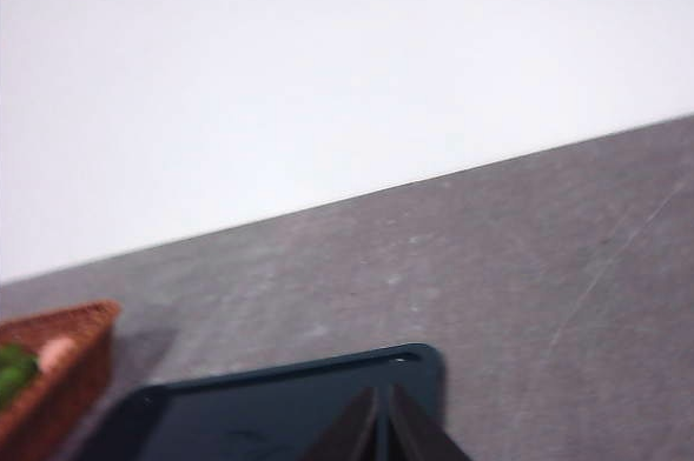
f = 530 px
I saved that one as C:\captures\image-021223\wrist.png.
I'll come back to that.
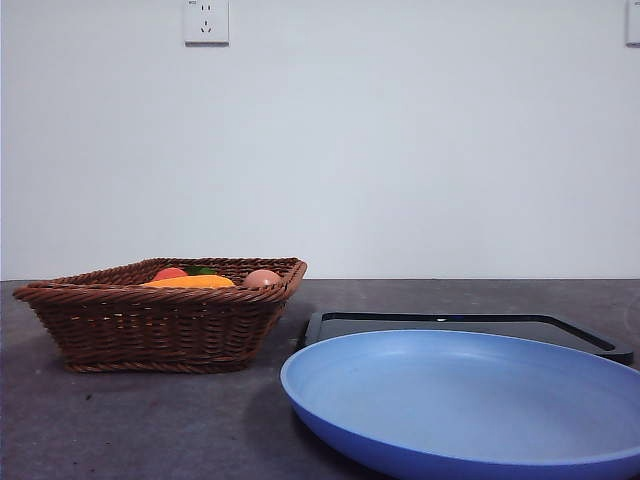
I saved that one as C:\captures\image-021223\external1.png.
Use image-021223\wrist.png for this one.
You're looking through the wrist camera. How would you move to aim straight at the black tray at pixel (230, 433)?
101mm left / 160mm down
